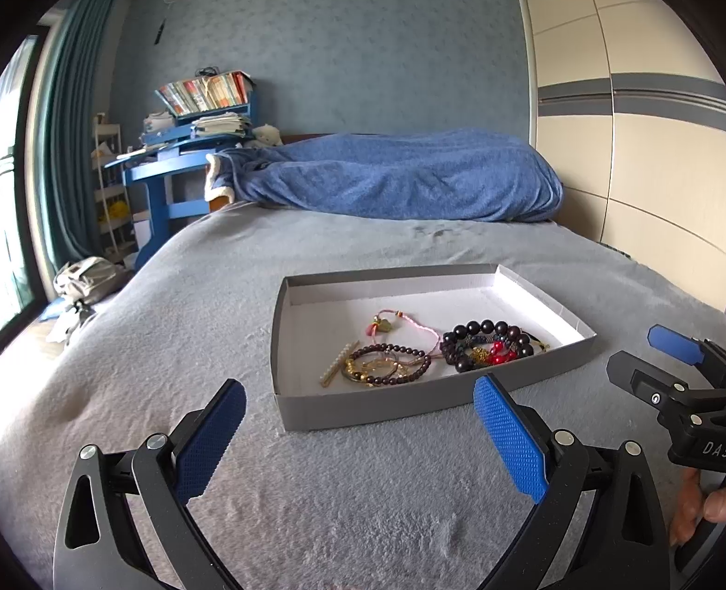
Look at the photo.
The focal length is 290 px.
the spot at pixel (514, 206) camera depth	0.888 m.
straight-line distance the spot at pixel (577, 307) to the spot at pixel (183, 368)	0.498 m.
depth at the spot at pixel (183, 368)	0.214 m.
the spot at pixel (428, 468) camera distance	0.146 m.
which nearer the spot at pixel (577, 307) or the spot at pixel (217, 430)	The spot at pixel (217, 430).
